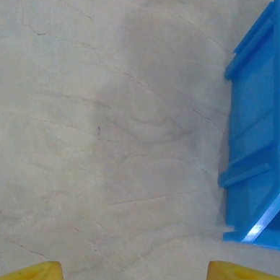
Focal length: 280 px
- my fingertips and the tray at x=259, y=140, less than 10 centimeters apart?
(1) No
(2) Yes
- (1) No
